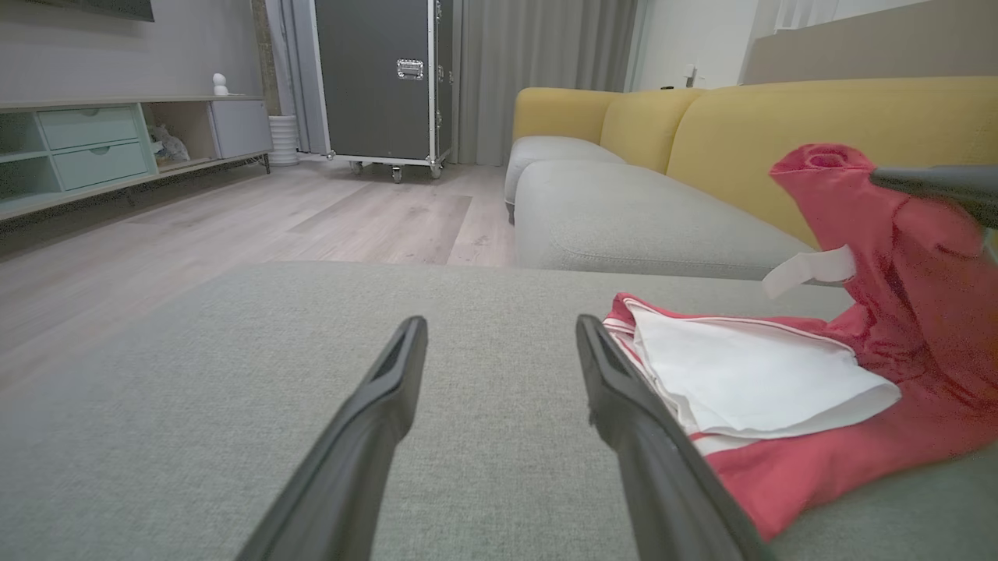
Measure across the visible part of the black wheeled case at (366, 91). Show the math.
Physical size ≈ 73.0 cm
Edge pixels: (323, 91), (440, 91)
Size in pixels = 440 - 323 = 117 px
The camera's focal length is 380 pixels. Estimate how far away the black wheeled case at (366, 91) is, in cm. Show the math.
Distance = focal length × physical size / size in pixels = 380 × 73.0 / 117 = 237.1 cm
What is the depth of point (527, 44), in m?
3.147
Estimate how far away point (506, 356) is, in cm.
28.5
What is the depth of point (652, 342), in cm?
27.2
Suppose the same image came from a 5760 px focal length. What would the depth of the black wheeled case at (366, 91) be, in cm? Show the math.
Distance = focal length × physical size / size in pixels = 5760 × 73.0 / 117 = 3593.8 cm
